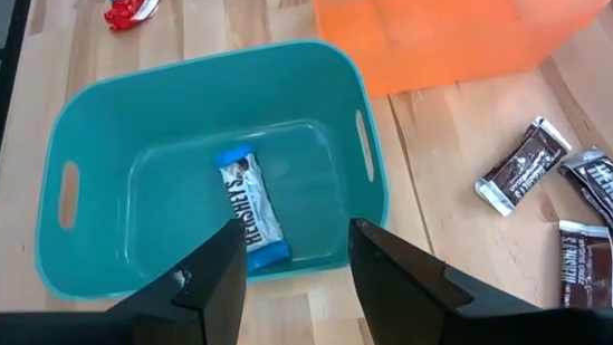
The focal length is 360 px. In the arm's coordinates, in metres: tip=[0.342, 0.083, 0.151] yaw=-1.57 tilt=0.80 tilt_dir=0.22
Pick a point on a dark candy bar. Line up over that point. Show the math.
Dark candy bar: pixel (516, 173)
Spot straight below the gripper: (338, 293)
Error right in the image ≈ 0.125 m
Error up in the image ≈ 0.074 m
Image right, in the arm's axes = (cos(yaw), sin(yaw)) = (cos(-1.57), sin(-1.57)) = (0.001, -1.000)
Image up, in the arm's axes = (-sin(yaw), cos(yaw)) = (1.000, 0.001)
Move = error right * image right + error up * image up = 0.125 * (0.001, -1.000) + 0.074 * (1.000, 0.001) = (0.074, -0.125) m
New position = tip + move = (0.342, 0.083) + (0.074, -0.125) = (0.416, -0.042) m
Distance to move = sqrt(0.074^2 + (-0.125)^2) = 0.145 m
Lined up already (within 0.02 m)? 0.145 >= 0.02, so no
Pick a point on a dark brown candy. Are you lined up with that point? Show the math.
Dark brown candy: pixel (588, 255)
Spot straight below the gripper: (338, 293)
Error right in the image ≈ 0.154 m
Error up in the image ≈ 0.019 m
Image right, in the arm's axes = (cos(yaw), sin(yaw)) = (cos(-1.57), sin(-1.57)) = (0.001, -1.000)
Image up, in the arm's axes = (-sin(yaw), cos(yaw)) = (1.000, 0.001)
Move = error right * image right + error up * image up = 0.154 * (0.001, -1.000) + 0.019 * (1.000, 0.001) = (0.019, -0.154) m
New position = tip + move = (0.342, 0.083) + (0.019, -0.154) = (0.361, -0.071) m
Distance to move = sqrt(0.019^2 + (-0.154)^2) = 0.155 m
Lined up (within 0.02 m)? 0.155 >= 0.02, so no
